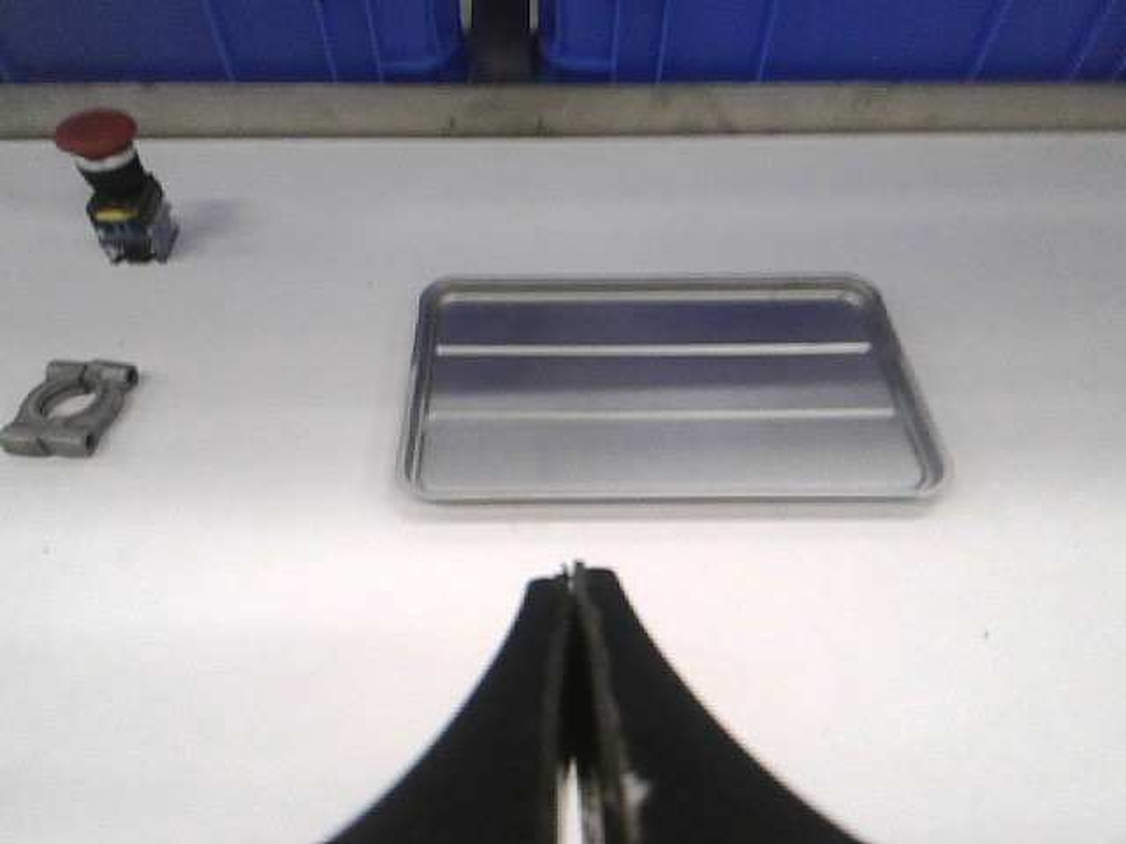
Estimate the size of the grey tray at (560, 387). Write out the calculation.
Physical size: about 23.7 cm
Opposite edges: (410, 390), (915, 387)
Apparent size = sqrt((915 - 410)^2 + (390 - 387)^2) = 505 px
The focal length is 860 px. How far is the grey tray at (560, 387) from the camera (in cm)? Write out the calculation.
Depth = focal length * physical size / apparent size = 860 * 23.7 / 505 = 40.4 cm
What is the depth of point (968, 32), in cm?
53.1
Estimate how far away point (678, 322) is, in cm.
44.5
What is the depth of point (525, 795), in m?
0.067
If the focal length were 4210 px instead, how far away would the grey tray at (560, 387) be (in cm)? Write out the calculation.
Depth = focal length * physical size / apparent size = 4210 * 23.7 / 505 = 197.6 cm
